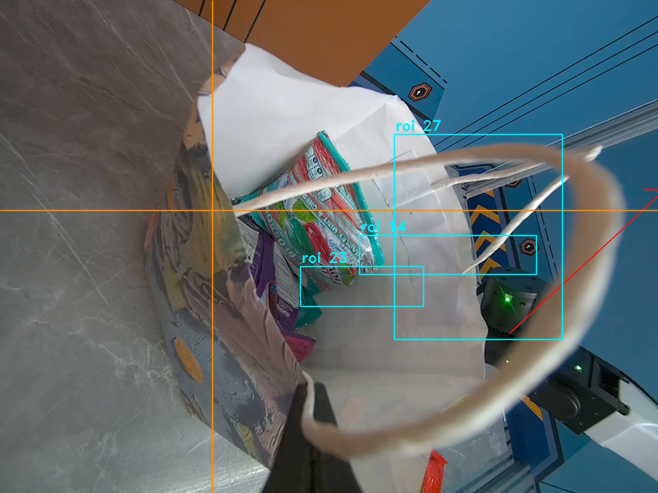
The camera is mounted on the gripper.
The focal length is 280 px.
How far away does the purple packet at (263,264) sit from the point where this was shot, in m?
about 0.278 m
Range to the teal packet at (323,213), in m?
about 0.237 m
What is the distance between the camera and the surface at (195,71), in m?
about 0.386 m
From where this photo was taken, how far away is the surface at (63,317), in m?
about 0.245 m
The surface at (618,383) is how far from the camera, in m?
about 0.332 m
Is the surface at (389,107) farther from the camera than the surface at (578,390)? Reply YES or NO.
NO
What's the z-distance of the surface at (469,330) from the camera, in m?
about 0.224 m
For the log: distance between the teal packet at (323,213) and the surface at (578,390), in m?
about 0.339 m
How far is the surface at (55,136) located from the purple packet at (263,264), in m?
about 0.249 m
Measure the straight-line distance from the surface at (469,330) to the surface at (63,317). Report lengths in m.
about 0.358 m
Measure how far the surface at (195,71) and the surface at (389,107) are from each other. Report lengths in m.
about 0.343 m
